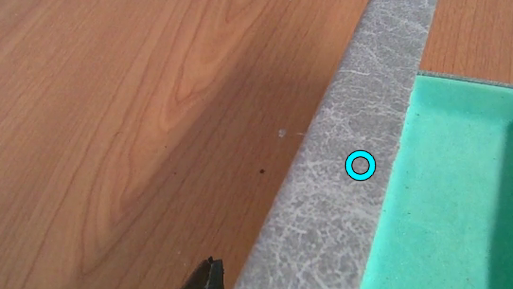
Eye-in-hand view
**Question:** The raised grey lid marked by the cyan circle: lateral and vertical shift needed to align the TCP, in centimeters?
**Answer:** Depth aside, aligning with the raised grey lid marked by the cyan circle needs a move of 2.0 cm to the right and 4.0 cm up.

